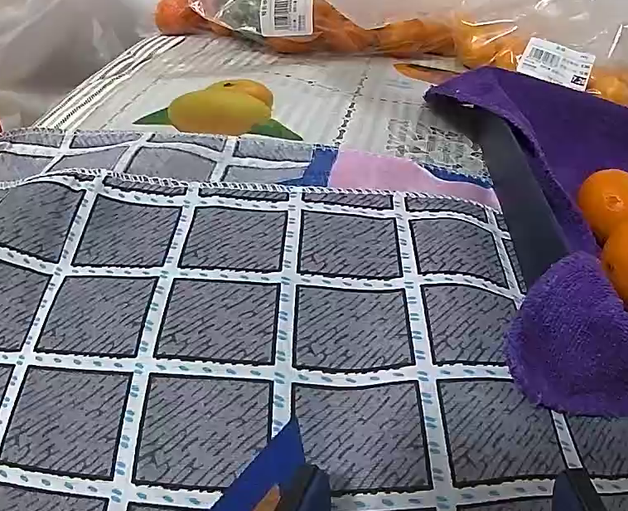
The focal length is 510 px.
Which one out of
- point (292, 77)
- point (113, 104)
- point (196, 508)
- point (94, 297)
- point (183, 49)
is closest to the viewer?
point (196, 508)

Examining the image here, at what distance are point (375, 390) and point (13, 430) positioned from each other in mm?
108

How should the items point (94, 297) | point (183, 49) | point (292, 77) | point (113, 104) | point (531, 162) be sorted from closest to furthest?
point (94, 297)
point (531, 162)
point (113, 104)
point (292, 77)
point (183, 49)

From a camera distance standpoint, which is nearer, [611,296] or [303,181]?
[611,296]

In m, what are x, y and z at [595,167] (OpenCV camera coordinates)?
(0.161, -0.058, 0.266)

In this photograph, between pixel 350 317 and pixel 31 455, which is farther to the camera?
pixel 350 317

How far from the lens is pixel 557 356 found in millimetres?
129

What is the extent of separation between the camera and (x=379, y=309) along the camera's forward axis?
16.7 cm

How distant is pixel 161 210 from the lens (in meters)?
0.198

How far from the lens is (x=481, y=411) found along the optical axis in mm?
137

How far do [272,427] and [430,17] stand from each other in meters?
0.367

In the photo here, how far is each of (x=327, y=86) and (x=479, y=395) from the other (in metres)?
0.225

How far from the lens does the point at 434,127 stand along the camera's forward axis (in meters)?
0.281

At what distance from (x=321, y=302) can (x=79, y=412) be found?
0.277 ft

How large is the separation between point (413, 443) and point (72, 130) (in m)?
0.233

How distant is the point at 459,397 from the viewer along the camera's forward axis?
0.460ft

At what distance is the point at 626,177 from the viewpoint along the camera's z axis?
0.641 ft

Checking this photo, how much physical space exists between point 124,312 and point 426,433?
101mm

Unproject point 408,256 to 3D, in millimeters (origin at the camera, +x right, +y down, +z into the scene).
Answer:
(35, 0, 186)

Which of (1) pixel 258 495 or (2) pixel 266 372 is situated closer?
(1) pixel 258 495

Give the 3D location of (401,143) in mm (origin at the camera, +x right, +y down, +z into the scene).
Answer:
(43, -59, 260)

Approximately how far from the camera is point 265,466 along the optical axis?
0.400 ft

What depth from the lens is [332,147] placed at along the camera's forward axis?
24.4cm
